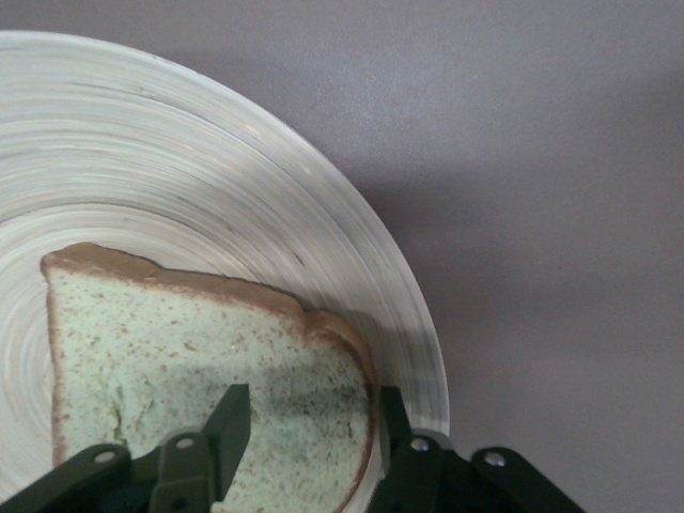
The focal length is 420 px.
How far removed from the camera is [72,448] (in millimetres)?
181

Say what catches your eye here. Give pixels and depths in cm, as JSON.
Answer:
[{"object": "bread", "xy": [183, 342], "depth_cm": 16.7}, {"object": "plate", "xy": [215, 160], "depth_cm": 15.7}]

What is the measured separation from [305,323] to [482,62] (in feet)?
0.43

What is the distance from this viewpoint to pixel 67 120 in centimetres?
15.4

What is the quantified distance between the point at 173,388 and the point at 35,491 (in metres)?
0.08

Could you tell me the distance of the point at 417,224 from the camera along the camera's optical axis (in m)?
0.19

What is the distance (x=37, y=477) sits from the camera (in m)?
0.21

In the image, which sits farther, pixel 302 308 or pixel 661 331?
pixel 661 331

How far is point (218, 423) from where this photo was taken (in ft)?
0.42

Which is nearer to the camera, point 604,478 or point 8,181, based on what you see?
point 8,181

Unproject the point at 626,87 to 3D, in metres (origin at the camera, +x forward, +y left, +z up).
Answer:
(0.173, -0.119, 0.072)

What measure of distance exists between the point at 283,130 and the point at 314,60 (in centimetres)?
4.9

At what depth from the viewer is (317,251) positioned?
165 millimetres

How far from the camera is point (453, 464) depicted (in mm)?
112

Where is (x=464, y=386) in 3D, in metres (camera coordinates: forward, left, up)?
(0.205, -0.060, -0.064)

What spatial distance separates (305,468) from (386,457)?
0.182ft

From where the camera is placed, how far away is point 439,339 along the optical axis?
20.1 cm

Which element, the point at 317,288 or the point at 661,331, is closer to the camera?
the point at 317,288
